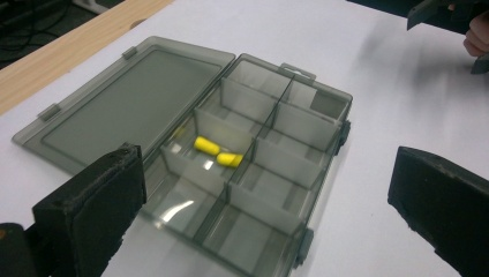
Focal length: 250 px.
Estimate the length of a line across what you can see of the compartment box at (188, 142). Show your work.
Real size ~ 18.3 cm
Edge pixels: (147, 218), (235, 59)
Size in the image = sqrt((235 - 147)**2 + (218 - 59)**2) = 182 px
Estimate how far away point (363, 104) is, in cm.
31.2
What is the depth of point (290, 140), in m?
0.269
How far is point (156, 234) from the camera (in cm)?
20.6
